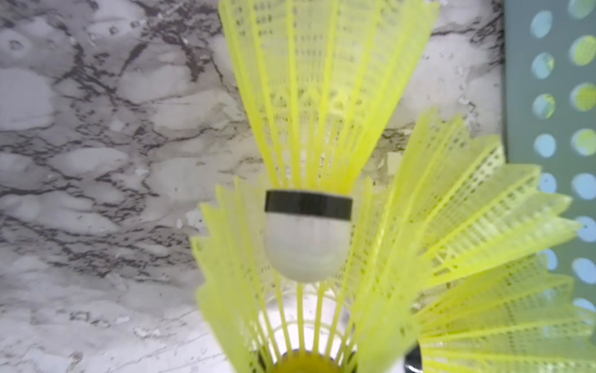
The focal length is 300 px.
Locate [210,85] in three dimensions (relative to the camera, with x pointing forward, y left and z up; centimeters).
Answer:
(12.1, 3.5, 3.8)

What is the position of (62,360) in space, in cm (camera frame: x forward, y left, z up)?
(11.8, 9.4, -6.5)

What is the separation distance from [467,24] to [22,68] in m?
0.18

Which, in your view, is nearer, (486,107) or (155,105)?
(155,105)

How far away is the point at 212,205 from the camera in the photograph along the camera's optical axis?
122 mm

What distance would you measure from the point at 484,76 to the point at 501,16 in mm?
27

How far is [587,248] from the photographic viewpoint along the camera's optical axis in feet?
0.36

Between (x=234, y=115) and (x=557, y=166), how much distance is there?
5.14 inches

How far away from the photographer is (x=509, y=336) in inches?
4.28

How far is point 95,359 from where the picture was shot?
0.12 meters

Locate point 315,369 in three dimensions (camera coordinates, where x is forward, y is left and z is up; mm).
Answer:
(75, -5, -44)

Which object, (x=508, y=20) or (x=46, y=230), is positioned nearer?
(x=46, y=230)

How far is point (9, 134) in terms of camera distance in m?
0.11

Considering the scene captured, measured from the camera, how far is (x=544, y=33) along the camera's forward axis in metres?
0.12

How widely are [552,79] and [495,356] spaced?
103 millimetres

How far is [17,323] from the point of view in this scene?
0.377ft

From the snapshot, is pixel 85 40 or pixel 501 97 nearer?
pixel 85 40

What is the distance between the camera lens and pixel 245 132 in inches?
4.88

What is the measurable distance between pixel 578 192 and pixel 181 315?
162mm

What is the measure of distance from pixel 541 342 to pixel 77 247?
6.88 inches

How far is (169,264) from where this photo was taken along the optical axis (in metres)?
0.12
